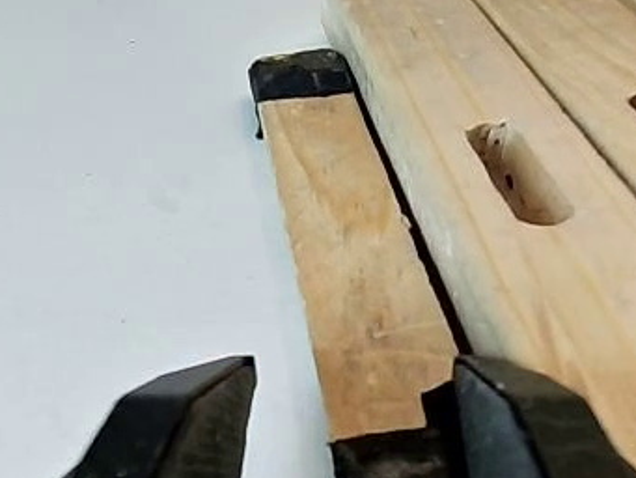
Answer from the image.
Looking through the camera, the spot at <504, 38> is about 6.0 in away.
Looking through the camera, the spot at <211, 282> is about 5.0 in away.
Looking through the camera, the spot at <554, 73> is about 5.3 in away.
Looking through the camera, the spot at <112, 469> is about 2.4 in away.
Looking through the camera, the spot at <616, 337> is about 3.3 in away.
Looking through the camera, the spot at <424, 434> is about 3.5 in away.
